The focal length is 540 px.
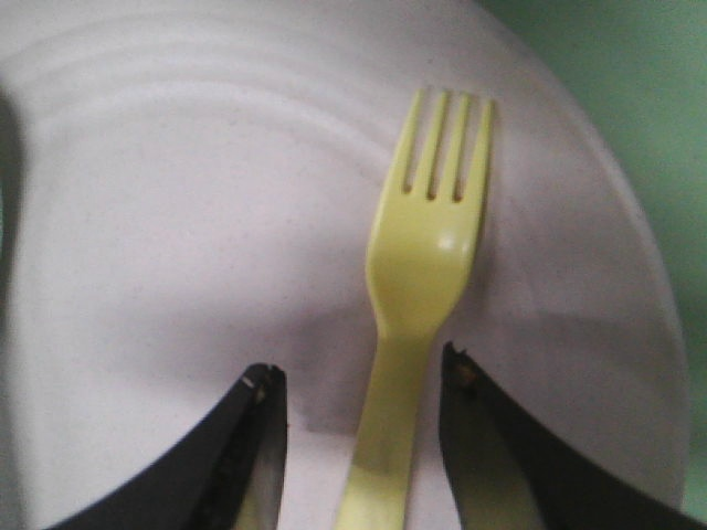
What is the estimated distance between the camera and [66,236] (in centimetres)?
13.9

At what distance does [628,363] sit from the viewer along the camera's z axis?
11.7cm

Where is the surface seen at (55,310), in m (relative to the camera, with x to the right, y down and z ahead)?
(-0.076, 0.015, 0.141)

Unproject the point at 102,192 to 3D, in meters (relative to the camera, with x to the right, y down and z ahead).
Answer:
(-0.062, -0.015, 0.137)

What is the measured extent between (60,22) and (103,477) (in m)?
0.12

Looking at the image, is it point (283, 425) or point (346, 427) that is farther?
point (346, 427)

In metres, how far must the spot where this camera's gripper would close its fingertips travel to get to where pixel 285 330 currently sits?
0.03

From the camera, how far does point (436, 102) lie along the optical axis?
122 mm

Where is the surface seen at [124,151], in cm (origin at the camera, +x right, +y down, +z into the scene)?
(-5.6, -2.5, 13.6)

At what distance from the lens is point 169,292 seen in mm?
139

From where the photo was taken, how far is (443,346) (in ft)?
0.45

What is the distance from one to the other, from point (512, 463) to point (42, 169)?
127mm

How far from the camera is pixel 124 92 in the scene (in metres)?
0.13

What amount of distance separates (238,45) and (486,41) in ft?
0.19

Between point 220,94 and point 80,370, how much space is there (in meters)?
0.08

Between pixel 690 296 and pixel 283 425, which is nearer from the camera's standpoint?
pixel 283 425

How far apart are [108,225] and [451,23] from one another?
0.310 feet

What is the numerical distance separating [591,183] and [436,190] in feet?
0.11

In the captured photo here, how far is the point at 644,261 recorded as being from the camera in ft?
0.37

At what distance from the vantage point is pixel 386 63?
0.12 metres

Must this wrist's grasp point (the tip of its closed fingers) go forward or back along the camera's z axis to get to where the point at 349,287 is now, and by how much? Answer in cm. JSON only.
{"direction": "forward", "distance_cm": 2.1}

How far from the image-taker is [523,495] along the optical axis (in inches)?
2.64

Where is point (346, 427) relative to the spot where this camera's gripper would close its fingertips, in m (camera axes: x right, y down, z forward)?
(-0.004, 0.014, 0.025)

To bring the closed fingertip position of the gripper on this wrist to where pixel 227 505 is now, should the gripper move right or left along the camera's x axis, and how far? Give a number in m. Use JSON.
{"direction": "left", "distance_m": 0.019}

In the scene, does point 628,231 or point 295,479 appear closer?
point 628,231
